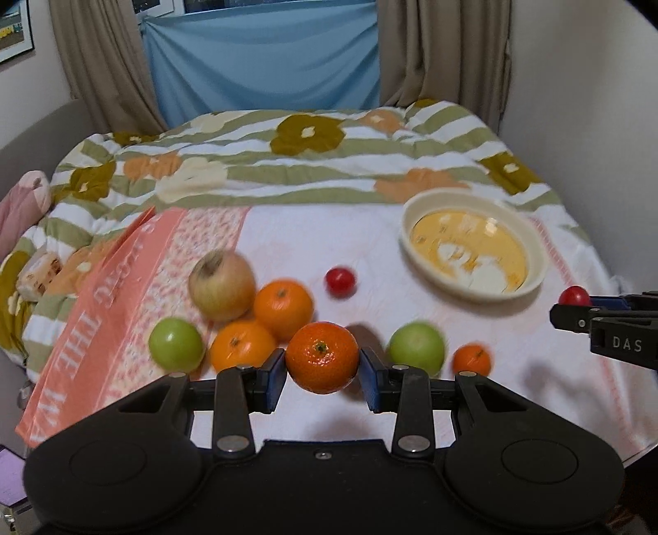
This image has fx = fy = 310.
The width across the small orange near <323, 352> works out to 3.5 centimeters.
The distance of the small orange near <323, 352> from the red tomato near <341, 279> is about 19.0 centimeters.
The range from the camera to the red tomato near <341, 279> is 32.4 centimeters.
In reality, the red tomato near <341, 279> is 3.2 centimeters wide.
